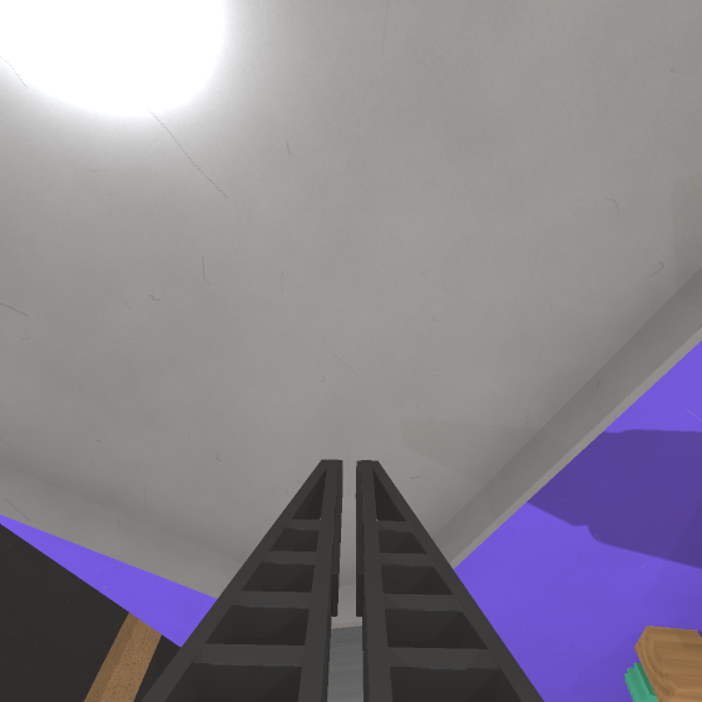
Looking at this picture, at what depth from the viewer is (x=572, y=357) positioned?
0.466 feet

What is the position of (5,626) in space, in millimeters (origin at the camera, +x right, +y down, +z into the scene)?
(-1069, 852, 1403)

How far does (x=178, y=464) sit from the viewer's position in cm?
17.5

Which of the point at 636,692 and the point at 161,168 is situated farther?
the point at 636,692

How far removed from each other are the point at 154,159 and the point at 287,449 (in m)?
0.103

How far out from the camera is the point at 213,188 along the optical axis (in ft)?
0.410

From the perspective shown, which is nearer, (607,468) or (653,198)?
(653,198)

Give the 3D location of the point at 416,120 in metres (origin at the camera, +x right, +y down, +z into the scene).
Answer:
(0.017, -0.058, 0.114)

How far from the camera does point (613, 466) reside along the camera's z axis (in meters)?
0.165

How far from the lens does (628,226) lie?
0.402 feet

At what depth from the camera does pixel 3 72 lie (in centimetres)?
11.5

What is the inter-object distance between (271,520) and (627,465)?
0.138 m

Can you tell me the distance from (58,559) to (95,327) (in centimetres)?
13.5

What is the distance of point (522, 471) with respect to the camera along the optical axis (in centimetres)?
15.4

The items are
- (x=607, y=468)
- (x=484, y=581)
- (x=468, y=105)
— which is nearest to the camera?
(x=468, y=105)

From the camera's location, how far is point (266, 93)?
0.371 ft

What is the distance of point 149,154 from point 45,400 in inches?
3.94
